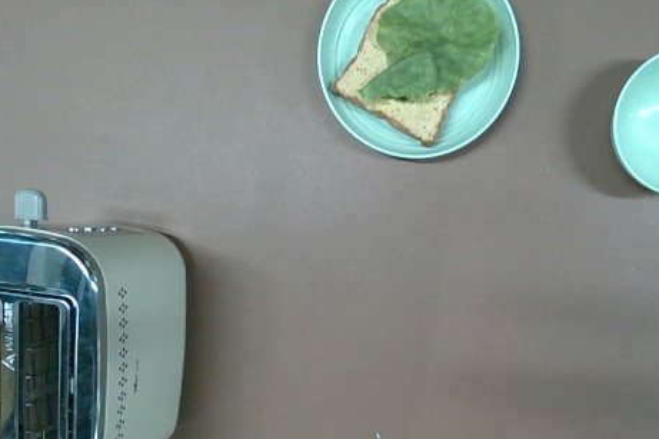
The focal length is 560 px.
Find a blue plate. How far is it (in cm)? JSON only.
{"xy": [481, 100], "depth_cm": 55.3}
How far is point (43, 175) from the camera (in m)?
0.610
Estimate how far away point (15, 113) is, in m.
0.603
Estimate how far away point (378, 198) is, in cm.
58.5
